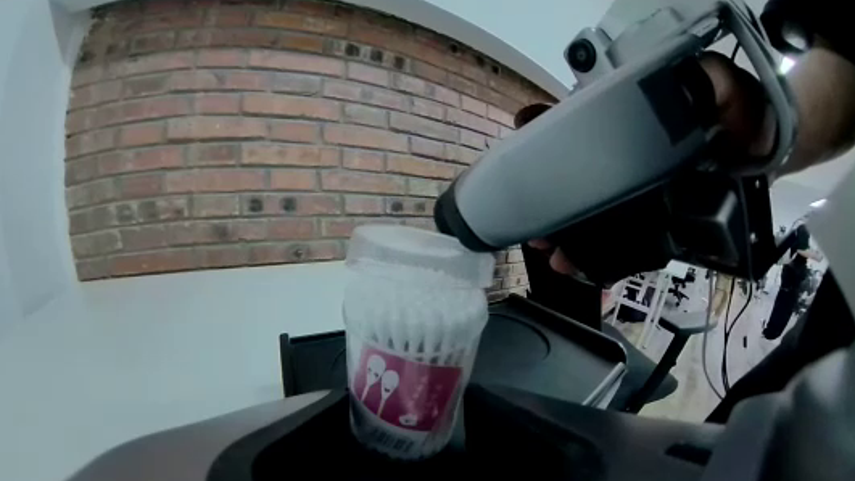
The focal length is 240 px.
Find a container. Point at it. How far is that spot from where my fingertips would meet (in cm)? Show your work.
Where the fingertips would meet: at (419, 381), depth ≈ 11.0 cm
Container: at (416, 311), depth ≈ 6.8 cm
Forward = object depth - fingertip depth = 6.8 - 11.0 = -4.2 cm
Right of the fingertips ≈ -0.4 cm
Down from the fingertips ≈ -4.2 cm
Total distance = sqrt(forward^2 + right^2 + down^2) = sqrt((-4.2)^2 + (-0.4)^2 + (-4.2)^2) = 6.0 cm
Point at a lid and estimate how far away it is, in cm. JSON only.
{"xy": [429, 246], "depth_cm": 7.1}
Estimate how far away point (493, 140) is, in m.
0.762
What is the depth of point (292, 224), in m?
0.557
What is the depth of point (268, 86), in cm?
43.4
